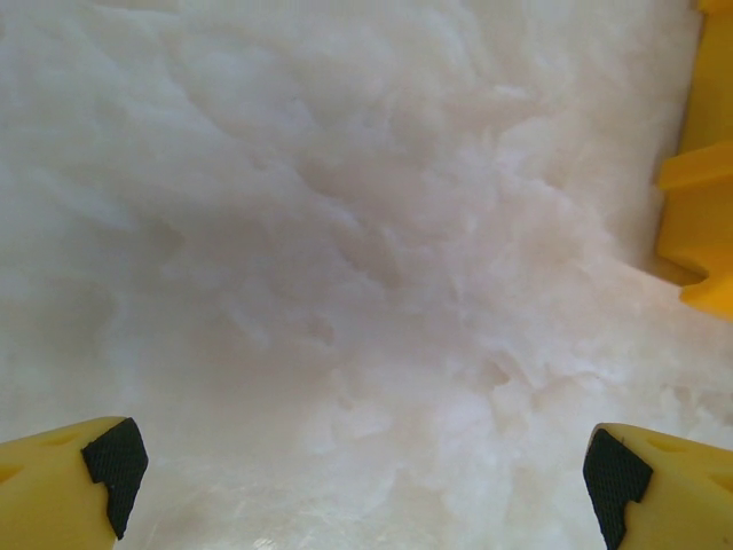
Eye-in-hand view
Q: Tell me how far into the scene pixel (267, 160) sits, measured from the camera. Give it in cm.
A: 14.2
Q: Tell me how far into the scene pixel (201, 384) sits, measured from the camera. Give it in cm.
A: 13.3
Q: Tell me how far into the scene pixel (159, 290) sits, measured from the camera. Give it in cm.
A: 13.0
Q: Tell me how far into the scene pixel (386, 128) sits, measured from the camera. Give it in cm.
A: 15.6
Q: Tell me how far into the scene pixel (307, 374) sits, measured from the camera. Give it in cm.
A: 14.3
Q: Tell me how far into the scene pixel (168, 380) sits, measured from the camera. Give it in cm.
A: 13.0
